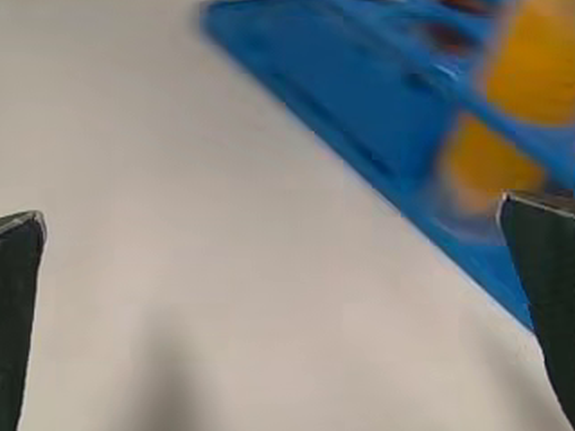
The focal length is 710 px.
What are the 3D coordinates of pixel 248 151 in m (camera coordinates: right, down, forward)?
(-0.012, -0.020, 0.223)

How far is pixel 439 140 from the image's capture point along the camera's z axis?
8.16 inches

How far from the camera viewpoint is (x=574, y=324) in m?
0.09

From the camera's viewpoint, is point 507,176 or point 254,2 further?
point 254,2

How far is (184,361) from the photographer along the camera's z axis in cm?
15.8

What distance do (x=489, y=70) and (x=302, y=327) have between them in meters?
0.08

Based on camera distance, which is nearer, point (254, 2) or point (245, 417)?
point (245, 417)

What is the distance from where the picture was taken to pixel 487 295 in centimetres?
20.0

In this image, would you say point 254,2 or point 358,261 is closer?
point 358,261

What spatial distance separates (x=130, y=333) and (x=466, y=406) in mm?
80

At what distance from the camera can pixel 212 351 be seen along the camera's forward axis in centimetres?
16.3

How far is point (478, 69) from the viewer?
0.20 meters

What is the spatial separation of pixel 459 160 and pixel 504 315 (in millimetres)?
43

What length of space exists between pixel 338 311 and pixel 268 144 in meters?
0.07

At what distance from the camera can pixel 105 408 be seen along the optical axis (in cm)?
14.5

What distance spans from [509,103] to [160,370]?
10.9 cm

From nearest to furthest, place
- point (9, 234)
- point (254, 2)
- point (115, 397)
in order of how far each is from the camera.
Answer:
1. point (9, 234)
2. point (115, 397)
3. point (254, 2)

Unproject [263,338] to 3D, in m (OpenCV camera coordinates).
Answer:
(-0.006, 0.029, 0.169)

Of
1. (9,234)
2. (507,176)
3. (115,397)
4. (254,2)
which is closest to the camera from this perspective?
(9,234)

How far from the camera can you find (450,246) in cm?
20.7

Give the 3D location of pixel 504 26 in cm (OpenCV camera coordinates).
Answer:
(5.5, -4.8, 18.6)

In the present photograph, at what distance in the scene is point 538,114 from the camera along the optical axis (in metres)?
0.18

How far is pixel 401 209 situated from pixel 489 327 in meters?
0.04
